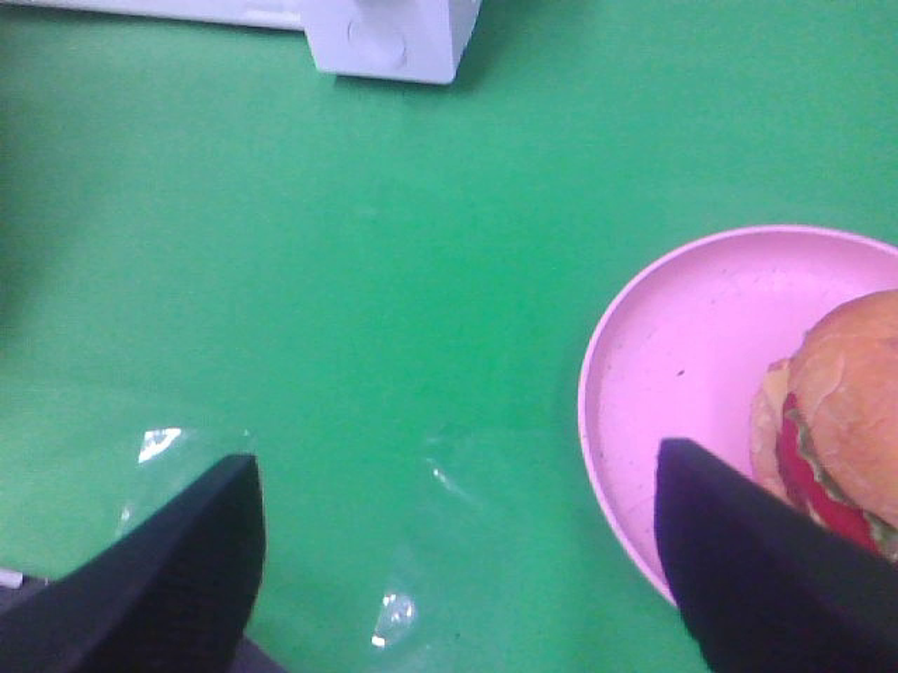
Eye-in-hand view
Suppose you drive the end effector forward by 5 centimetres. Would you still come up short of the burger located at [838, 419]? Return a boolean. true
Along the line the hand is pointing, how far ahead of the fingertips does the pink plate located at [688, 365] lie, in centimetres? approximately 22.0 centimetres
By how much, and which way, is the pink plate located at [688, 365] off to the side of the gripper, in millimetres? 126 millimetres to the right
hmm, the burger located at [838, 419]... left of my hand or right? right
